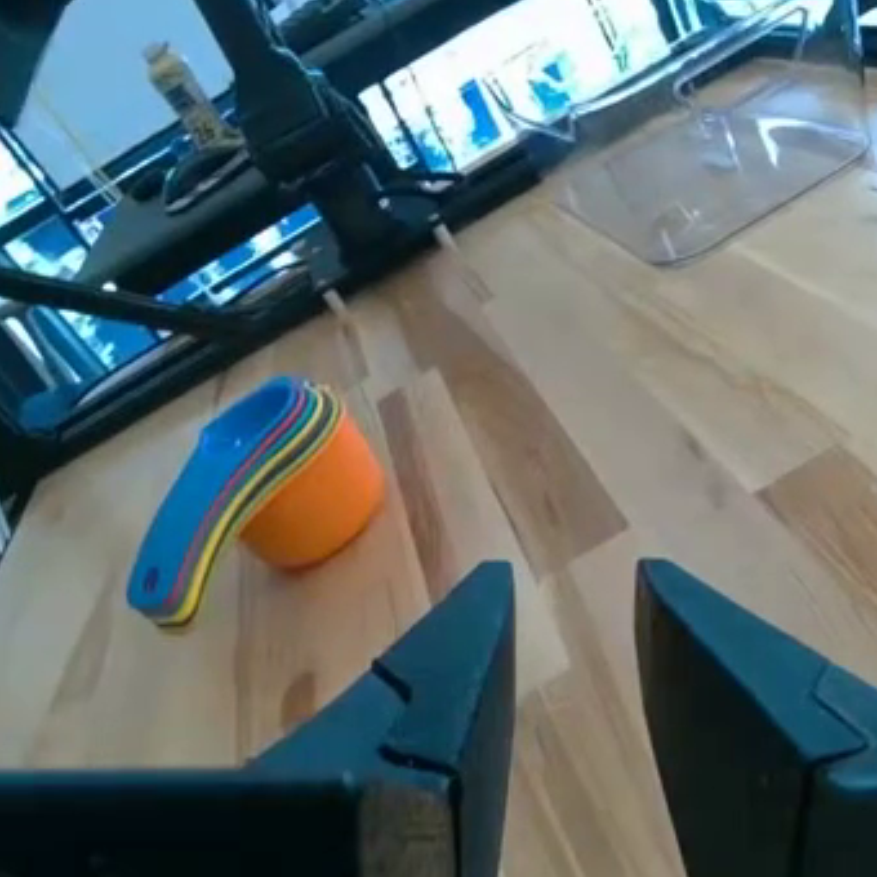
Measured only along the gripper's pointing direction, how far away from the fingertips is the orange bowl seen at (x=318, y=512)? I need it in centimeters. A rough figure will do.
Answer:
27 centimeters in the pointing direction.
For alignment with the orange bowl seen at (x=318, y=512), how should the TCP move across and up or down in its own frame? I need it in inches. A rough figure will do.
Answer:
Move the gripper 4 inches to the left and 4 inches down.
